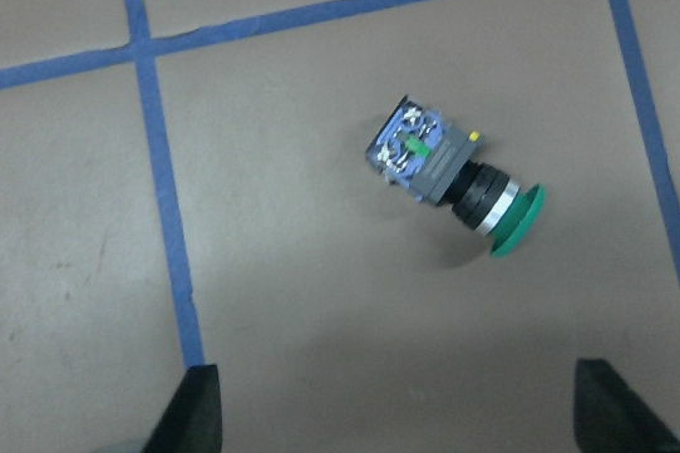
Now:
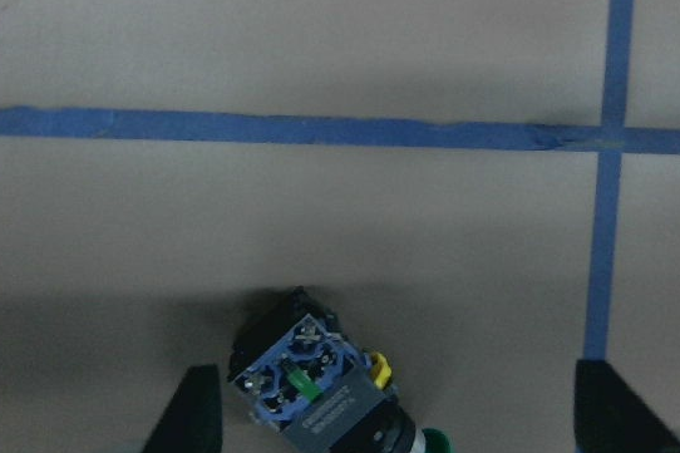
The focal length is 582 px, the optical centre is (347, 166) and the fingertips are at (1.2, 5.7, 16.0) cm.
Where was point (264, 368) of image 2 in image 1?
[387, 140]
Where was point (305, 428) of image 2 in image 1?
[425, 176]
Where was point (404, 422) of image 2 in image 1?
[497, 174]
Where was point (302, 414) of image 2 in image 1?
[421, 167]
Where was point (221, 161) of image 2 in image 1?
[331, 33]
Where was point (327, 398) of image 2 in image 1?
[436, 152]
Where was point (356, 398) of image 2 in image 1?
[456, 147]
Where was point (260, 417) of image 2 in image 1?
[393, 178]
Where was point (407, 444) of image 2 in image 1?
[500, 186]
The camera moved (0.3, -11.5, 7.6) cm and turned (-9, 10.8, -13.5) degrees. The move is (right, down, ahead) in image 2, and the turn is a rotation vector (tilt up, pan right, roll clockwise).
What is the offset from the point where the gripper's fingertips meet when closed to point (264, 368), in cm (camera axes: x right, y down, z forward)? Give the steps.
Match in image 1: (387, 140)
Lens distortion: small
Without the rotation = (387, 140) rotated by (9, -10.8, 13.5) degrees = (293, 45)
Disparity in y = 45 - 368 = -323 px
Pixels from centre = 45 - 166 = -121 px
Depth = (focal length × move down - pixels from centre × move ahead) / disparity = (582 × (-11.5) - (-121) × 7.6) / (-323) = (-6693 - (-919.6)) / (-323) = -5773.4 / (-323) = 17.9 cm
Right of the camera = (x - centre x) × depth / focal length = (264 - 347) × 17.9 / 582 = -2.6 cm
Down from the camera = (y - centre y) × depth / focal length = (368 - 166) × 17.9 / 582 = 6.2 cm
From the fingertips = (right, down, depth) - fingertips = (-2.6, 6.2, 17.9) - (1.2, 5.7, 16.0) = (-3.8, 0.5, 1.9) cm
Would closing now pinch that exact spot? no
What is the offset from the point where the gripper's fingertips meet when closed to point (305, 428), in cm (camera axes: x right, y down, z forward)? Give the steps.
Match in image 1: (425, 176)
Lens distortion: small
Without the rotation = (425, 176) rotated by (9, -10.8, 13.5) degrees = (322, 90)
Disparity in y = 90 - 428 = -338 px
Pixels from centre = 90 - 166 = -76 px
Depth = (focal length × move down - pixels from centre × move ahead) / disparity = (582 × (-11.5) - (-76) × 7.6) / (-338) = (-6693 - (-577.6)) / (-338) = -6115.4 / (-338) = 18.1 cm
Right of the camera = (x - centre x) × depth / focal length = (305 - 347) × 18.1 / 582 = -1.3 cm
Down from the camera = (y - centre y) × depth / focal length = (428 - 166) × 18.1 / 582 = 8.1 cm
From the fingertips = (right, down, depth) - fingertips = (-1.3, 8.1, 18.1) - (1.2, 5.7, 16.0) = (-2.5, 2.4, 2.1) cm
Would closing now pinch that exact spot? no
